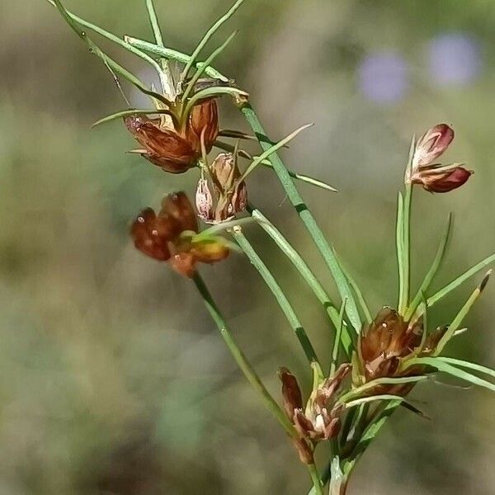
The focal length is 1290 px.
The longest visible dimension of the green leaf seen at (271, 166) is 11 mm.
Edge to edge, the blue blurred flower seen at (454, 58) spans 15 mm.
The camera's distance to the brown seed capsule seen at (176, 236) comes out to 106 mm.
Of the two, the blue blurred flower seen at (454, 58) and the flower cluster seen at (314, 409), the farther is the blue blurred flower.
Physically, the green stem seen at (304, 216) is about 21 mm in length.
